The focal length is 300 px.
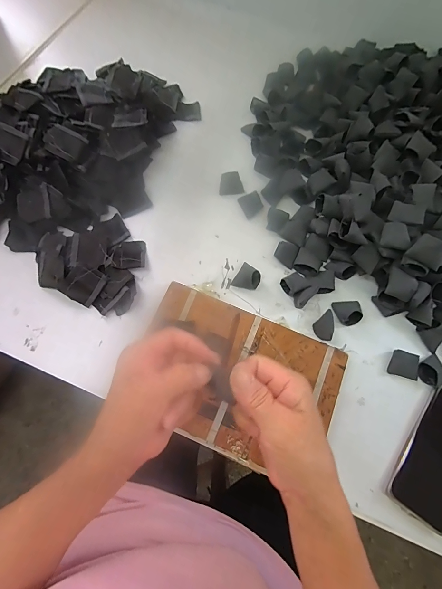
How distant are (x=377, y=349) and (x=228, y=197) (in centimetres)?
33.8

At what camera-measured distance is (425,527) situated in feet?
1.193

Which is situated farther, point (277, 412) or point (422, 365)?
point (422, 365)

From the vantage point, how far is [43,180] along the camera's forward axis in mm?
476

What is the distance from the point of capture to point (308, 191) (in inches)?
20.02

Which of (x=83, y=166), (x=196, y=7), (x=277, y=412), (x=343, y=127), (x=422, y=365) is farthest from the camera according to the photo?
(x=196, y=7)

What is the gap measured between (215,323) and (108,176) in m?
0.297

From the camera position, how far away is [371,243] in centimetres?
43.5

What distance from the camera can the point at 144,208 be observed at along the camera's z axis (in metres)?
0.505

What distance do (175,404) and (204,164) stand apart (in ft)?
1.485

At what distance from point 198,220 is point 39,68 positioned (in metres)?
0.502

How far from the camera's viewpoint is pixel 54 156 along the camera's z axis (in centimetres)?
45.8

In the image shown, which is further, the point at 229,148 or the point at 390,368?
the point at 229,148

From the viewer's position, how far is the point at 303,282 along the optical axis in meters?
0.444

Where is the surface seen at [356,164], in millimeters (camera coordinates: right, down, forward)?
(221, -212, 494)

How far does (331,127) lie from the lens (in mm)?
563

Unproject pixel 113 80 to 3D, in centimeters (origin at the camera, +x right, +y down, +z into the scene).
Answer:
(-17.0, -34.0, 48.2)

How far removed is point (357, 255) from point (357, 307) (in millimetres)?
75

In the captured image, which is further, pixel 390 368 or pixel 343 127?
pixel 343 127

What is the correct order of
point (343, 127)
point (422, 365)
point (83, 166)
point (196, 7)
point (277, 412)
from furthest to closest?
1. point (196, 7)
2. point (343, 127)
3. point (83, 166)
4. point (422, 365)
5. point (277, 412)

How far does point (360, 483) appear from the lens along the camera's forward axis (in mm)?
385

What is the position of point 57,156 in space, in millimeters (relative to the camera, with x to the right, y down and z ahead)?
(-247, -209, 458)

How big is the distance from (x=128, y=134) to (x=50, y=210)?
0.168 metres
